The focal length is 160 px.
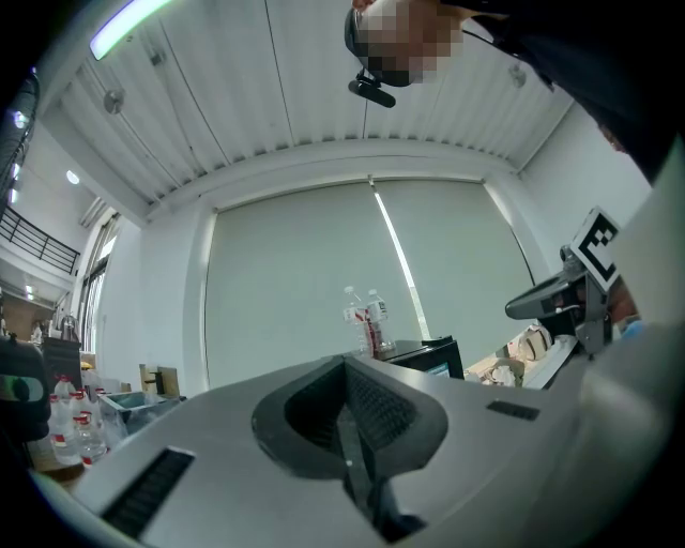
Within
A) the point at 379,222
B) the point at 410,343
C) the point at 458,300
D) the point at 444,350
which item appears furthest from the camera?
the point at 379,222

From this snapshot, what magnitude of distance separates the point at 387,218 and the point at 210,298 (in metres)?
1.773

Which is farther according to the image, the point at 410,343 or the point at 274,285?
the point at 274,285

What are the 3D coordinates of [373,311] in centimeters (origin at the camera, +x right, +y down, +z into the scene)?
(12.2, 12.1, 56.2)

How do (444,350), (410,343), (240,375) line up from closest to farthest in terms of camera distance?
(444,350), (410,343), (240,375)

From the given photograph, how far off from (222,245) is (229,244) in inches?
3.65

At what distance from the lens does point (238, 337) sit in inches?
43.64

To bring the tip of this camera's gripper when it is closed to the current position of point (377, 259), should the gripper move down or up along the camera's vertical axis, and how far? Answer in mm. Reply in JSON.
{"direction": "up", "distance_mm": 205}

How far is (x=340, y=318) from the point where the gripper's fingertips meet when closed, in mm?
1070

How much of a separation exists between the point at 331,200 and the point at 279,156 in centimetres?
71.7

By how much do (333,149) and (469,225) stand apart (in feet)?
5.363

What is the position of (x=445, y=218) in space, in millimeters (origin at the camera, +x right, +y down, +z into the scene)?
(1102, -610, 1435)

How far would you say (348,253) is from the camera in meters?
1.322

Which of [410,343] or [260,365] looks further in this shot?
[260,365]

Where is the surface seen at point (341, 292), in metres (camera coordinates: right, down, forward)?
(0.025, 0.111, 1.214)

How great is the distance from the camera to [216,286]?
1.250 metres

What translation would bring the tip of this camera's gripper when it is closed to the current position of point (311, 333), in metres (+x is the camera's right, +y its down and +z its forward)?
(-0.199, 0.344, 1.010)

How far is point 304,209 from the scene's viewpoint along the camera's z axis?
148.9cm

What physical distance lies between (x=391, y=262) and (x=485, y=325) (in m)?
1.013

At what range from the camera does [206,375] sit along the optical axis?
97.7 cm

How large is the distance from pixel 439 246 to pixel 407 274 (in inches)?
17.96

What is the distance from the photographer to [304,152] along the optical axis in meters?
1.385

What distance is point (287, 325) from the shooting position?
1.139 metres

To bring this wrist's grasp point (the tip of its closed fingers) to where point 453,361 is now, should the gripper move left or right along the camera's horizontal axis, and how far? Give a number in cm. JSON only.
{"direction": "right", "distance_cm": 29.2}

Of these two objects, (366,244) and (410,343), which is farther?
(366,244)

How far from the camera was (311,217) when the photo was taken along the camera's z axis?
145.2 cm

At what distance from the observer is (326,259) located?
1307mm
